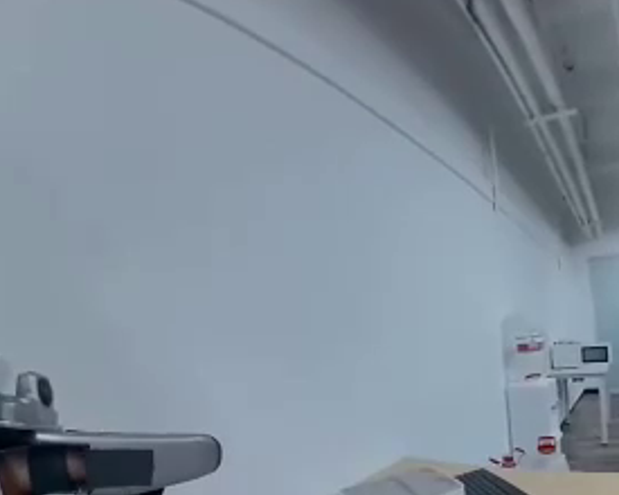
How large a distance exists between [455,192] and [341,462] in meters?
1.50

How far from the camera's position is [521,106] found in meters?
1.99

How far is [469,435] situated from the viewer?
135.2 cm

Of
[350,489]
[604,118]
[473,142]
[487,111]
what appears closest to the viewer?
[350,489]

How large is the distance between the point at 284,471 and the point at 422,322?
80.3cm

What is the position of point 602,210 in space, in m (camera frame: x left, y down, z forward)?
(-4.129, -0.825, 3.853)

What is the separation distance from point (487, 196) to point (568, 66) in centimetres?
178.8

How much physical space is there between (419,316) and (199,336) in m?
0.88

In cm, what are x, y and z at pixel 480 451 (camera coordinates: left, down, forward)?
(-81.4, 104.5, 138.4)

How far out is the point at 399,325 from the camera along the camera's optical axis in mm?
1229

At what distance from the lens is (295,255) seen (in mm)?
1019

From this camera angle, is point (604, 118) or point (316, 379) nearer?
point (316, 379)

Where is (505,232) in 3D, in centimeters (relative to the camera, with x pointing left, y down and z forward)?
(-137.8, -16.5, 222.9)

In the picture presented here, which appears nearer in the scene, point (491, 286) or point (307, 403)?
point (307, 403)

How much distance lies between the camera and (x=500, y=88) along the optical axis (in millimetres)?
2586

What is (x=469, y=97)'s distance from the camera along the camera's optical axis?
2259 millimetres

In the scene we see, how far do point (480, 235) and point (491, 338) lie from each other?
648 millimetres

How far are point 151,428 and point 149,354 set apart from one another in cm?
14.6

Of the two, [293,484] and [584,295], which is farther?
[584,295]

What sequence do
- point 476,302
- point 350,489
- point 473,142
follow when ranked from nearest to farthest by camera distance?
1. point 350,489
2. point 476,302
3. point 473,142

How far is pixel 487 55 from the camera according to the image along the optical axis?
2.34m

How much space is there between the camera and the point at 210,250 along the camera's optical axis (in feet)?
2.84

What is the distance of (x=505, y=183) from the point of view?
2441 millimetres
